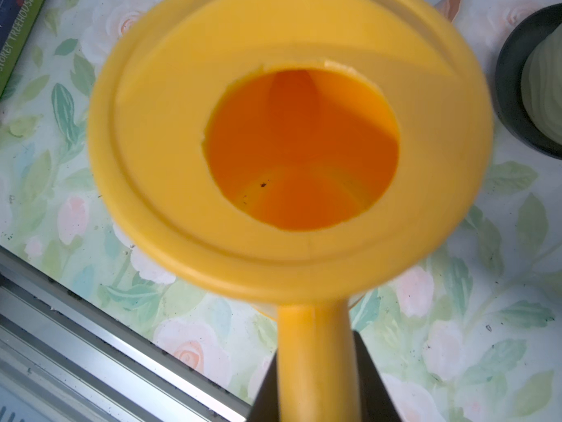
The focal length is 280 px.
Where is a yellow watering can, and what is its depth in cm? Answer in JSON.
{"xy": [254, 56], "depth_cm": 6.3}
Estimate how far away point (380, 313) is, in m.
0.24
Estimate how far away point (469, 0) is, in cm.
26.1
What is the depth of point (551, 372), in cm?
22.6
